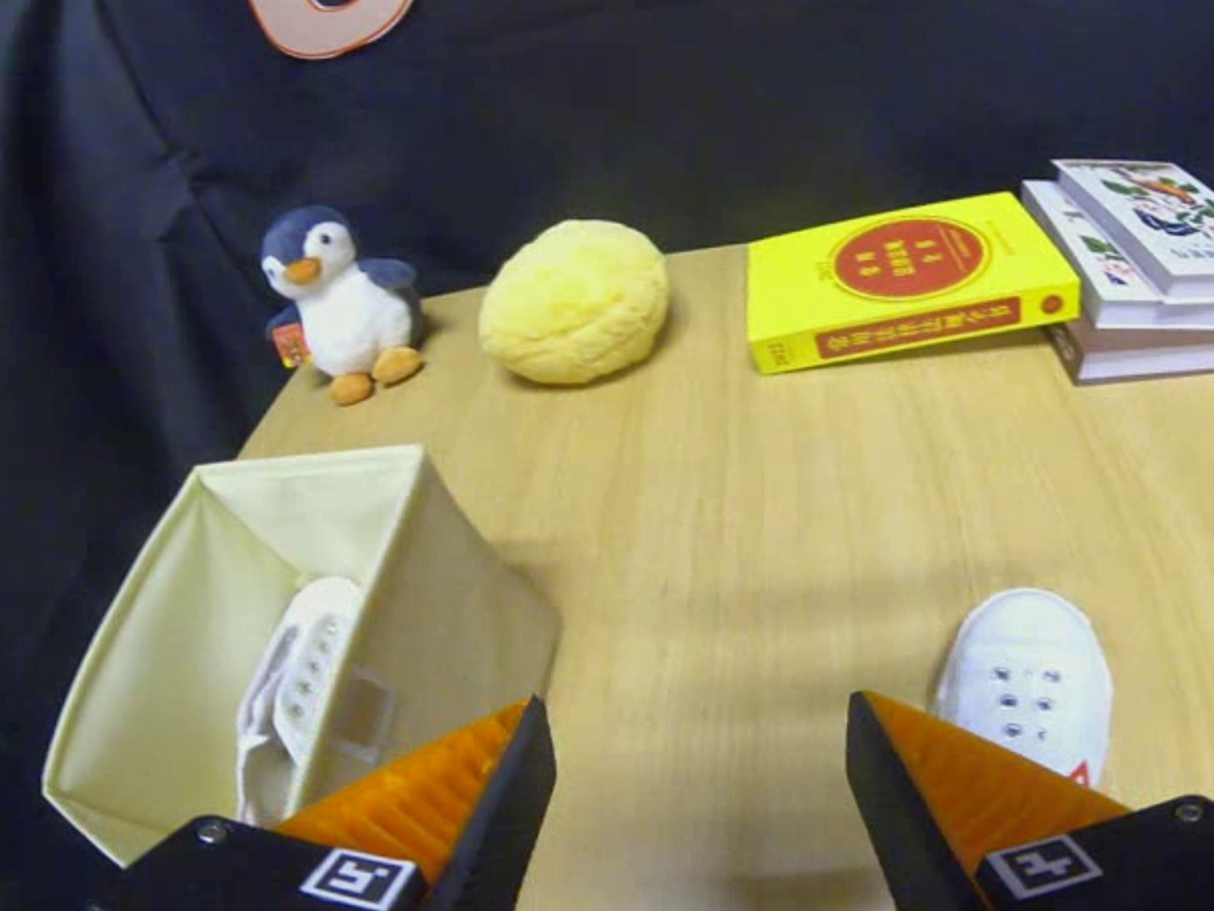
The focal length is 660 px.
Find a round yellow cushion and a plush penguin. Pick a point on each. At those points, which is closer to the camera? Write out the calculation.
Round yellow cushion: pixel (573, 301), depth ≈ 51.5 cm
Plush penguin: pixel (341, 301), depth ≈ 59.7 cm
Comparison: 51.5 < 59.7
Answer: round yellow cushion
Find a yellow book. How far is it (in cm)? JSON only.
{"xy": [906, 277], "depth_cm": 51.3}
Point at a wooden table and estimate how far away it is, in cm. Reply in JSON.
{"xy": [789, 496], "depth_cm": 44.3}
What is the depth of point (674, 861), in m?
0.274
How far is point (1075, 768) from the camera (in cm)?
22.6
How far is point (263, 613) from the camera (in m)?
0.373
